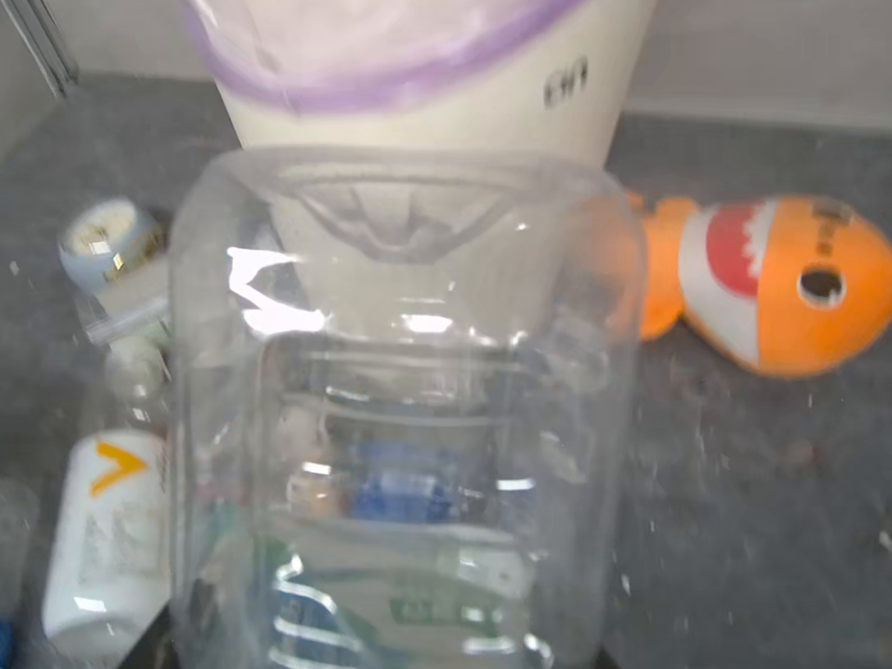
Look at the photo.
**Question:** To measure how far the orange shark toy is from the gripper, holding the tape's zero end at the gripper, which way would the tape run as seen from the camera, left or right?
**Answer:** Right

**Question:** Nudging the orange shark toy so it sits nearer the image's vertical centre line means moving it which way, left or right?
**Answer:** Left

